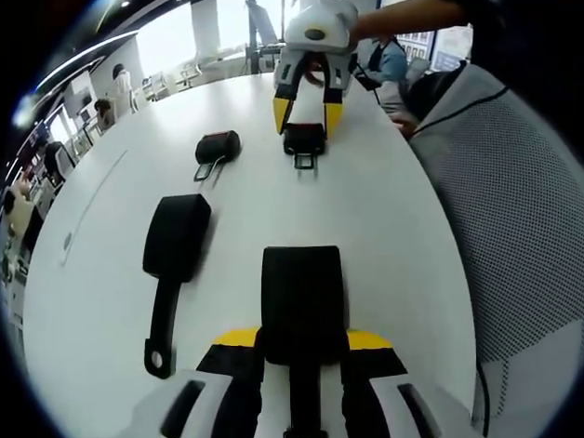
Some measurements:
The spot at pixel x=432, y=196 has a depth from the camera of 18.5 cm.
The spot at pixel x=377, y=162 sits 21.9 cm from the camera.
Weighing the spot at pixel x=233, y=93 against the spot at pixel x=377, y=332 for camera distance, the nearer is the spot at pixel x=377, y=332.
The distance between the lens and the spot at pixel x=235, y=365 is 6.1 cm.
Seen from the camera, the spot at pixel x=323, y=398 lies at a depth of 8.9 cm.
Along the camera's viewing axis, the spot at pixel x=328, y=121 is 22.0 cm out.
